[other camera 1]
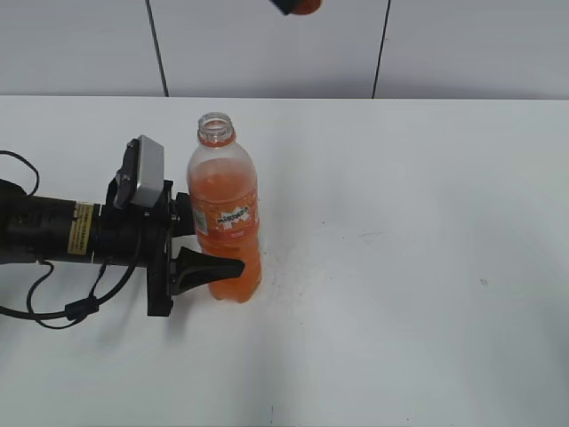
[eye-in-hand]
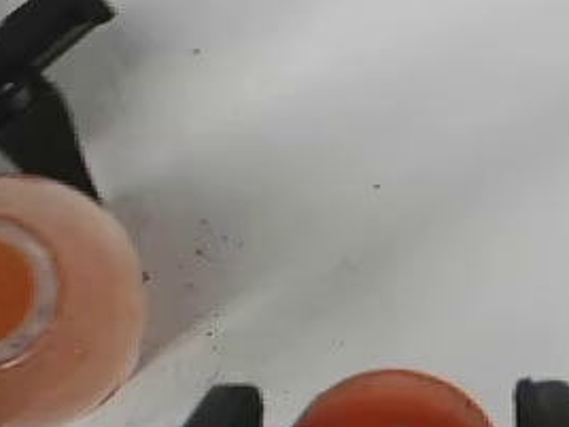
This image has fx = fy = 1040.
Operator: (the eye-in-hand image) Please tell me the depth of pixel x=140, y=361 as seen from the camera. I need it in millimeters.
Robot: about 433 mm
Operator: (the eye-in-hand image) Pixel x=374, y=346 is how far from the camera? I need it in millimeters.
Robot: about 445 mm
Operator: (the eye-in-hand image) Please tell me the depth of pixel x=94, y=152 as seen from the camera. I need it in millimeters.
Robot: about 445 mm
